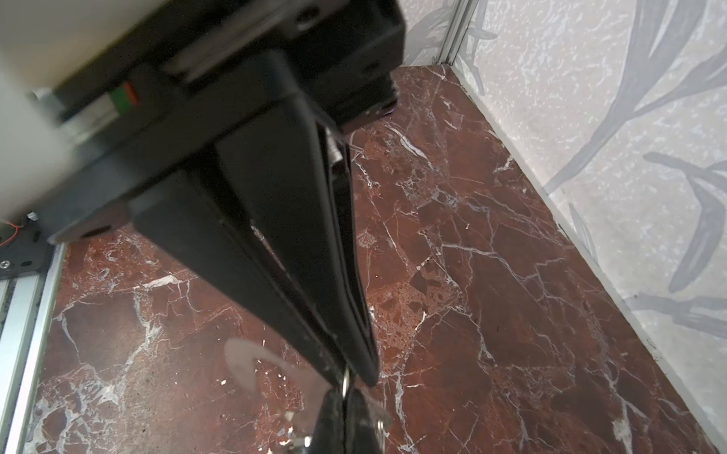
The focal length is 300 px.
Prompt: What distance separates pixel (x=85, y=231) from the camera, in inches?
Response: 3 in, roughly.

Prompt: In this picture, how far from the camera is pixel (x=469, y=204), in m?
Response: The depth is 0.51 m.

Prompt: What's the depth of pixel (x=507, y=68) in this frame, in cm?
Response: Close to 62 cm.

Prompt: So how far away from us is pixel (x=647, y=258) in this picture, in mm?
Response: 451 mm from the camera.

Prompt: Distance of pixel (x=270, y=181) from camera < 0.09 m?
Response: yes

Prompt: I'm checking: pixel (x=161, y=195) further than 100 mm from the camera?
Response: no

